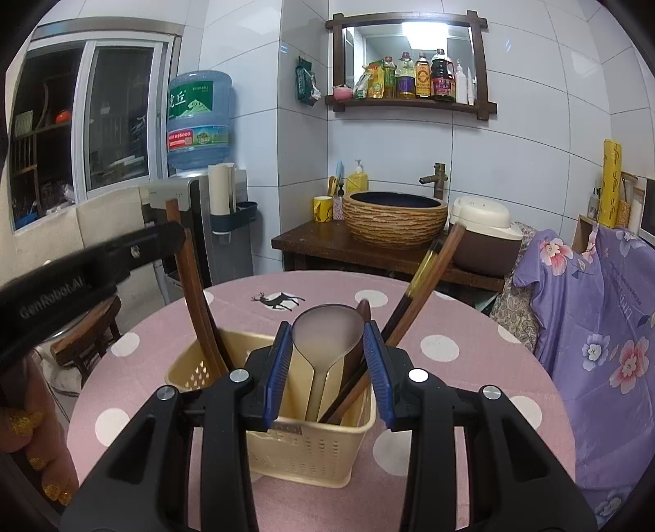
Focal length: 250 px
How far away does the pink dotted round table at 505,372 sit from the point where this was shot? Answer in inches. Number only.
12.0
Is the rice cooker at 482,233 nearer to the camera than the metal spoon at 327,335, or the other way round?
metal spoon
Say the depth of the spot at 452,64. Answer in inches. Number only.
26.9
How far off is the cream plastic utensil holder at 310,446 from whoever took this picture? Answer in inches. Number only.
5.2
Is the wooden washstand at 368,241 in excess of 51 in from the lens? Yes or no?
no
